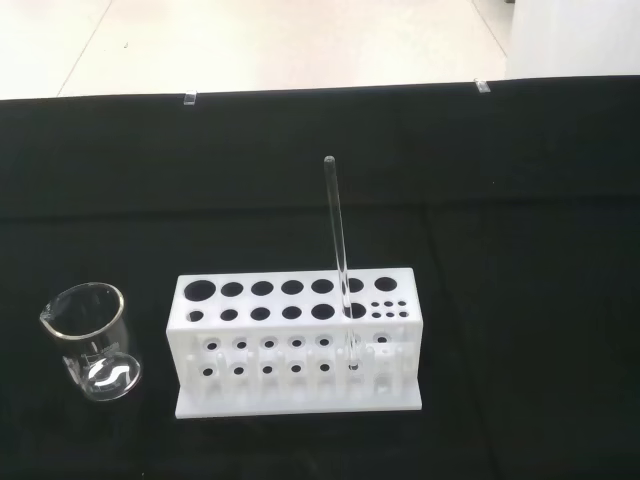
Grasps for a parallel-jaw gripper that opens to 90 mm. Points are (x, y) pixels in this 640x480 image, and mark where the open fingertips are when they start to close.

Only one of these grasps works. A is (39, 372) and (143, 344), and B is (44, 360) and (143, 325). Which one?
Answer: B

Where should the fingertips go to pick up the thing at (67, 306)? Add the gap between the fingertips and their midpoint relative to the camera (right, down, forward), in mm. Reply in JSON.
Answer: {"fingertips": [[40, 353], [140, 312]], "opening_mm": 90, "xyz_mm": [-212, 84, 564]}

